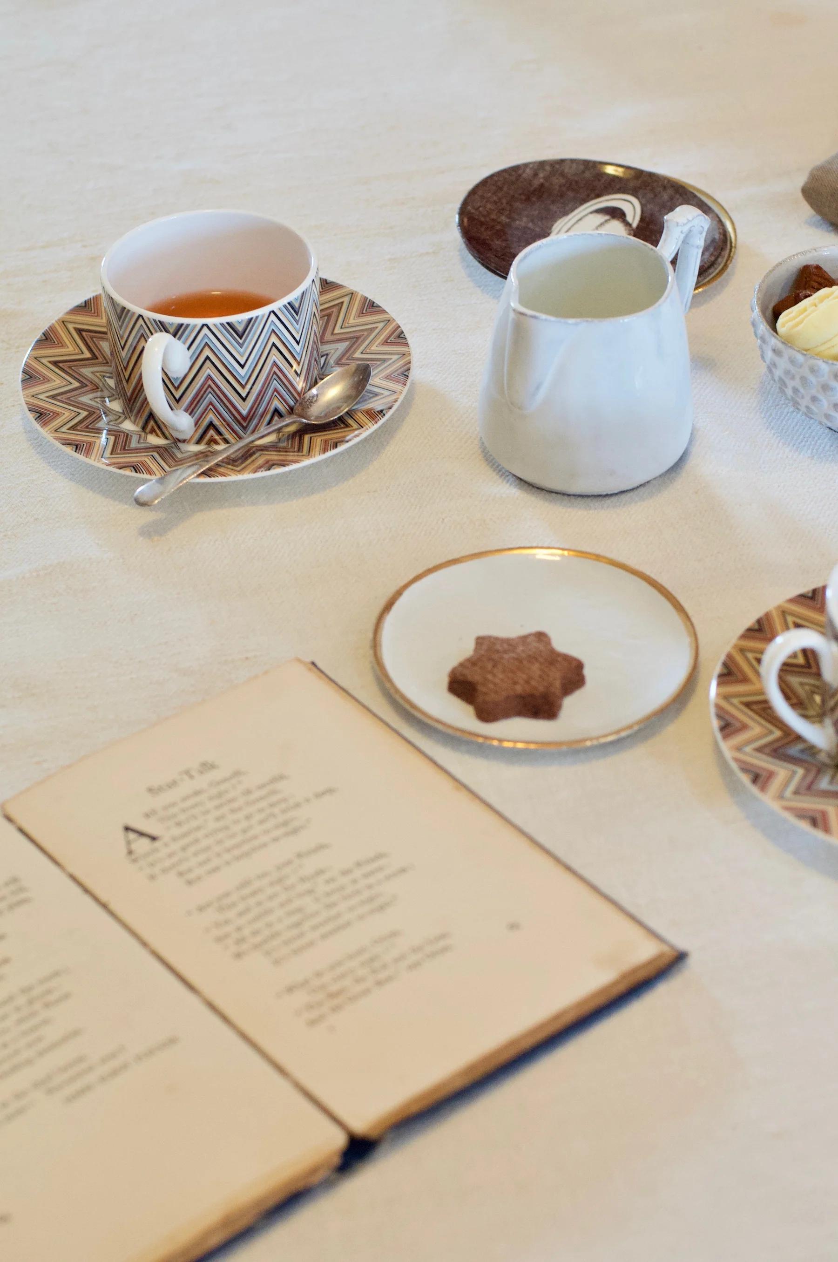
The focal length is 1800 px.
1. Tell me the distance between the camera and the white ceramic jug. Report lengths in centimetres. No need to be exact.
65 cm
2. I'd like the distance from the camera to the small white plate with gold rim. Report lengths in centimetres. No need to be exact.
64 cm
3. From the camera's point of view, is the silver teaspoon more than 100 cm away? Return a boolean.
false
4. Please tell me the depth of the zigzag patterned saucer at (x=153, y=453) as seen from the camera. Report lengths in centimetres. No need to be exact.
70 cm
5. Of the spot at (x=692, y=1061) and the spot at (x=14, y=726), which has the smaller depth?
the spot at (x=692, y=1061)
6. depth from camera for the zigzag patterned teacup at (x=203, y=347)
Report lengths in centimetres. No need to be exact.
68 cm
7. What depth does the camera see the star-shaped cookie at (x=515, y=676) at (centimetres)? No need to be exact.
60 cm
